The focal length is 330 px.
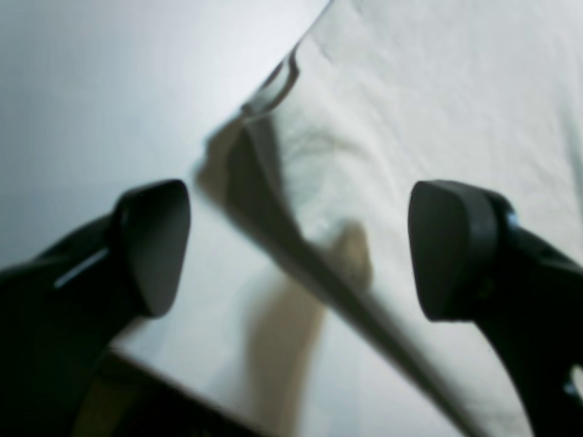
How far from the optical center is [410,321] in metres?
0.161

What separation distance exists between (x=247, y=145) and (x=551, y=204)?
0.703 ft

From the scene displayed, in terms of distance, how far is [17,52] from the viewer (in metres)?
0.104

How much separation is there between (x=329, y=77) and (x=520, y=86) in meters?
0.147

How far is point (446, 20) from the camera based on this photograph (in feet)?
0.601

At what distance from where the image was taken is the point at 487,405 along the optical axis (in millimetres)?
179

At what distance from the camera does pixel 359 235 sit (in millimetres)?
151

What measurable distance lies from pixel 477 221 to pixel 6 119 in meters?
0.133

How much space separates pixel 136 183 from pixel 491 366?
203 mm

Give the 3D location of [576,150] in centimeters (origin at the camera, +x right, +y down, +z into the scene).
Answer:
(21.2, -5.1, 23.7)

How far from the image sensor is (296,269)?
13.9 centimetres

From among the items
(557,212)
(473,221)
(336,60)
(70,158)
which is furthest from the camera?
(557,212)

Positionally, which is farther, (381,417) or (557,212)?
(557,212)

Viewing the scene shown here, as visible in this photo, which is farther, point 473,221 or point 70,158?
point 70,158

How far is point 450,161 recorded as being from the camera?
7.03 inches

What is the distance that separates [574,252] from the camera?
0.230 metres

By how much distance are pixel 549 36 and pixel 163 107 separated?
0.270m

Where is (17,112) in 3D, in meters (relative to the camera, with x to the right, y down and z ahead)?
(-0.084, -0.032, 0.103)

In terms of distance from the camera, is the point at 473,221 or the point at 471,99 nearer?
the point at 473,221

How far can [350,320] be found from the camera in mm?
148

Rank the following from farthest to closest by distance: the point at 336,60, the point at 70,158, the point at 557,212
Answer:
the point at 557,212, the point at 336,60, the point at 70,158

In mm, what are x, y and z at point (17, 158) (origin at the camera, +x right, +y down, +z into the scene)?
(-83, -18, 103)

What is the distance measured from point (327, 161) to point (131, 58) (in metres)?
0.083
